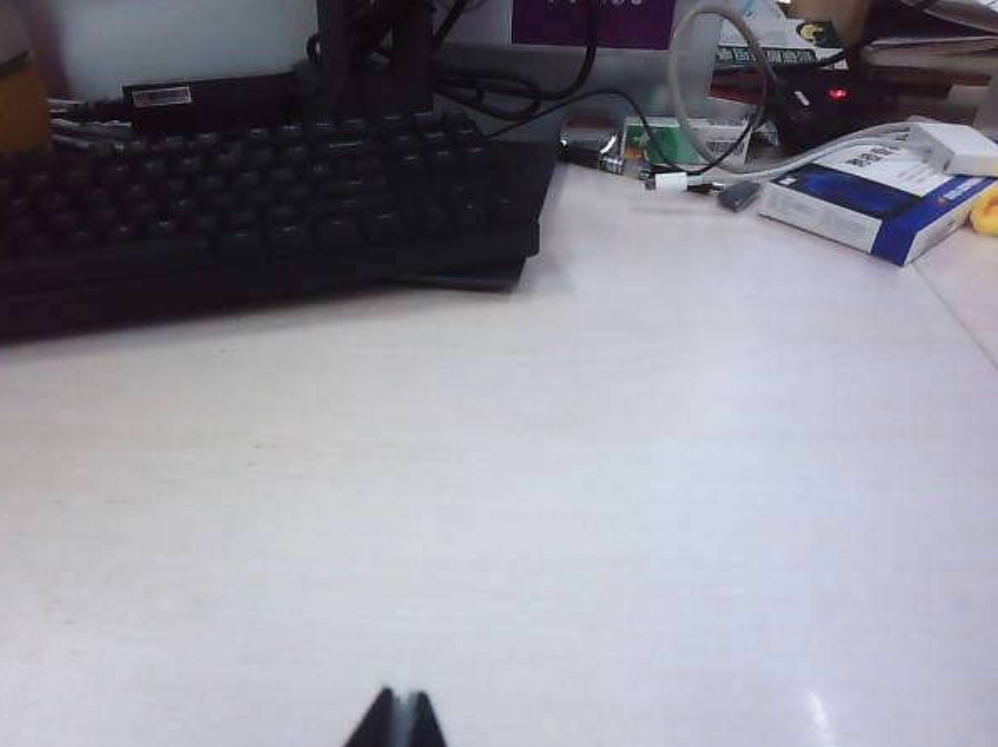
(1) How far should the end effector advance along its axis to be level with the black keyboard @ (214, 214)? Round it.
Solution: 32 cm
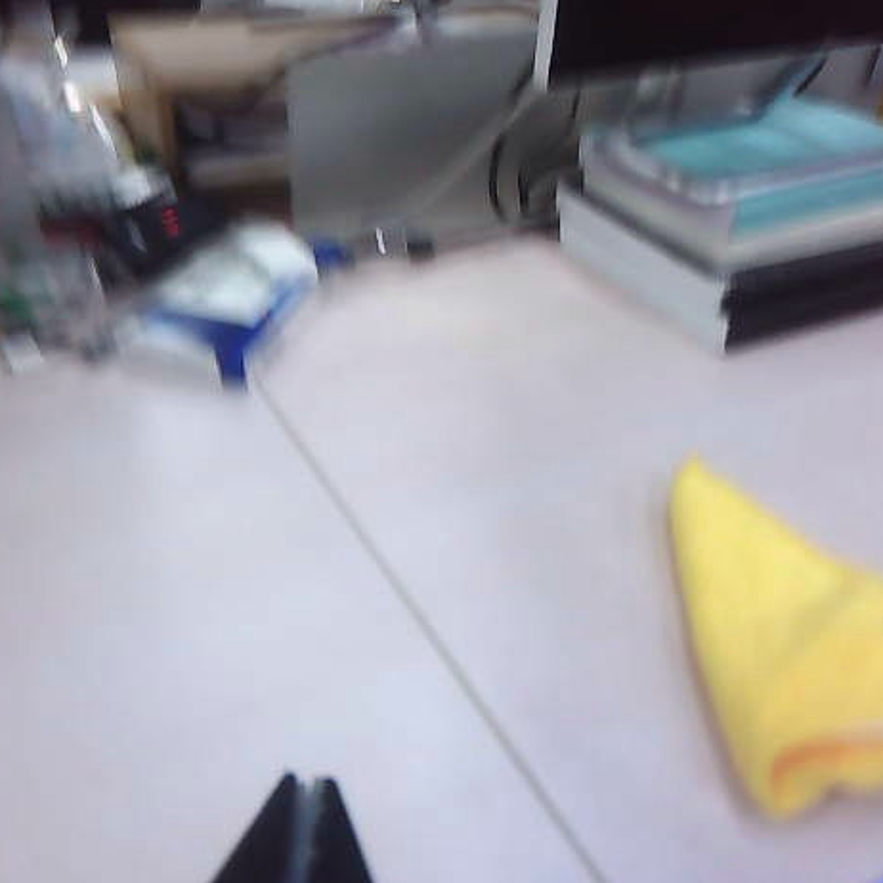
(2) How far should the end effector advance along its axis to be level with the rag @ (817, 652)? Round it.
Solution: 22 cm
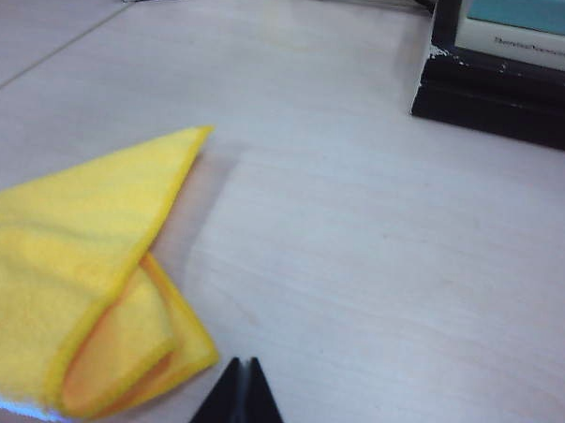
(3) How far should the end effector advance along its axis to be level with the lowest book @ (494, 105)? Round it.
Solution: 26 cm
